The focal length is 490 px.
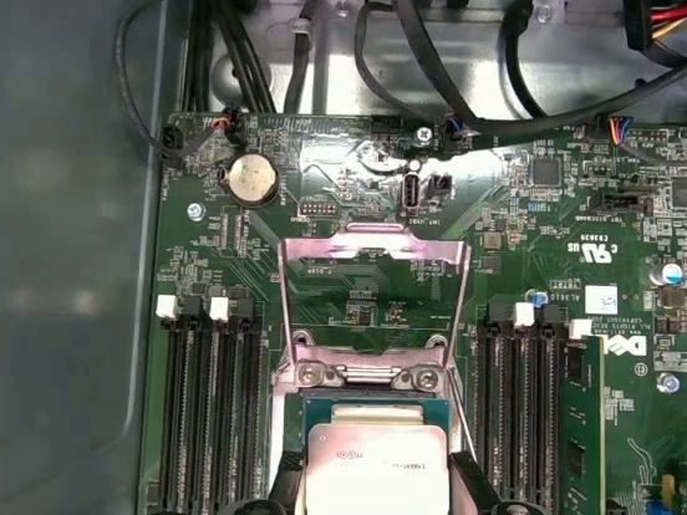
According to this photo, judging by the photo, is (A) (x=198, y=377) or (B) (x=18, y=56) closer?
(B) (x=18, y=56)

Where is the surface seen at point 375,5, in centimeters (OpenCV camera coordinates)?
(1.4, -11.2, 21.8)

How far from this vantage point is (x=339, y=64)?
0.228m

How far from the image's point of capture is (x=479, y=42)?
8.92 inches

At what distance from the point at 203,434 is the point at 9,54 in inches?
5.67

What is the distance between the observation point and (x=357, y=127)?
0.210 metres

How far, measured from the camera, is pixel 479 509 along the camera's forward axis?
0.110 metres

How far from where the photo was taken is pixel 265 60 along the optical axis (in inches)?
9.16

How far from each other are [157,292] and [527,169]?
163 millimetres

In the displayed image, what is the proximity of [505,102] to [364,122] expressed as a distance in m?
0.067

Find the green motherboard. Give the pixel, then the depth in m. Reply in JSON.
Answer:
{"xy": [361, 169], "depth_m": 0.208}

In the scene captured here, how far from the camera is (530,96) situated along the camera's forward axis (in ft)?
0.692

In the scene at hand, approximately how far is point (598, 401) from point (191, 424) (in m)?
0.151

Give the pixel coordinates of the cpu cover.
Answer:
(373,253)

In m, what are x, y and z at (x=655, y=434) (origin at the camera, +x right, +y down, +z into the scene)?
(0.124, 0.071, 0.192)

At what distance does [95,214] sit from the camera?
0.163 metres

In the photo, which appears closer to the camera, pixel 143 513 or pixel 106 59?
pixel 106 59

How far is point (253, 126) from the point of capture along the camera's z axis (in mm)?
212

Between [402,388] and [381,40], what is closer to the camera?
[402,388]
